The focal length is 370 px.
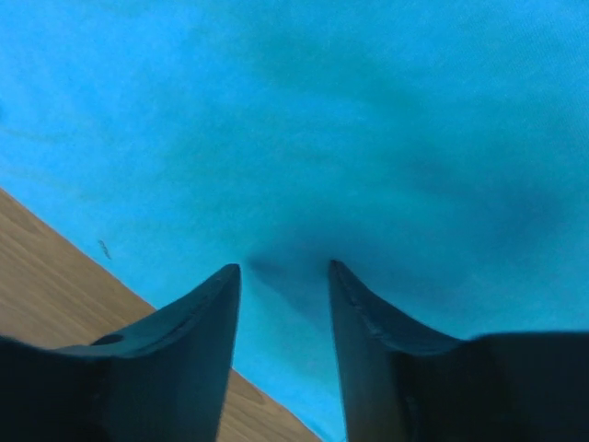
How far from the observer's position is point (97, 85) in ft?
0.452

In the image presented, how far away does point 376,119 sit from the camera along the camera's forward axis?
0.121m

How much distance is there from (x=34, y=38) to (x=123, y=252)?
9.5cm

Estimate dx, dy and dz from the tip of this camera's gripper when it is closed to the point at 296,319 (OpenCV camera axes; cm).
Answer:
(0.5, 2.6, 2.3)

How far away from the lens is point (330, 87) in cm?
11.9

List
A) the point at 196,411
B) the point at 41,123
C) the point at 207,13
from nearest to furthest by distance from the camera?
the point at 196,411, the point at 207,13, the point at 41,123

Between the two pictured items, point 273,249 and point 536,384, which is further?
point 273,249

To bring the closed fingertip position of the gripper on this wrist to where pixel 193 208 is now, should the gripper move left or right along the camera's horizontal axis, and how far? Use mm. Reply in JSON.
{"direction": "left", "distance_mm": 38}

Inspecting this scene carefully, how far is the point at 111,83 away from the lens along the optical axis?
13.6 centimetres

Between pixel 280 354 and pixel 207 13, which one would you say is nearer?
pixel 207 13

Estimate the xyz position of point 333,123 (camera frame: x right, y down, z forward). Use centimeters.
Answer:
(1.3, -3.4, 12.5)

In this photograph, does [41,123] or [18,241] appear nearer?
[41,123]

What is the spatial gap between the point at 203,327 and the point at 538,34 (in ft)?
0.398

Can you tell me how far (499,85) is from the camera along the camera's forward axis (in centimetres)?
10.8

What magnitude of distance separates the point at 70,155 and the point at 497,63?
0.542 ft

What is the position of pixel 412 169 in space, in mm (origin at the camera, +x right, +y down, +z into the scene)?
(40, -19, 126)

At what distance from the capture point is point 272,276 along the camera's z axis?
16.3 centimetres

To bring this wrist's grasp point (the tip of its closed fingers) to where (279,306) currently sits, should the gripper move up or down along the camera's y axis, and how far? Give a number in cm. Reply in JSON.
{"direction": "down", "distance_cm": 1.9}

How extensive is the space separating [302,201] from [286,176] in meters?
0.011

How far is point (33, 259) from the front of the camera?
196mm

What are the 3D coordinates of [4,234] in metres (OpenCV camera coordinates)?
(-0.155, 0.006, 0.191)

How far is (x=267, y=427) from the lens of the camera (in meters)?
0.222

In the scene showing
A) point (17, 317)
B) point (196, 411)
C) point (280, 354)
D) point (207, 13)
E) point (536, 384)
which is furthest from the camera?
point (17, 317)

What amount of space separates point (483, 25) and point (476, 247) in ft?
0.242

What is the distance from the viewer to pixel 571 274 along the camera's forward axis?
0.431ft

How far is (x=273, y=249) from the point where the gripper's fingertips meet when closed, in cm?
1.2

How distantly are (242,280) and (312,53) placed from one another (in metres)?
0.100
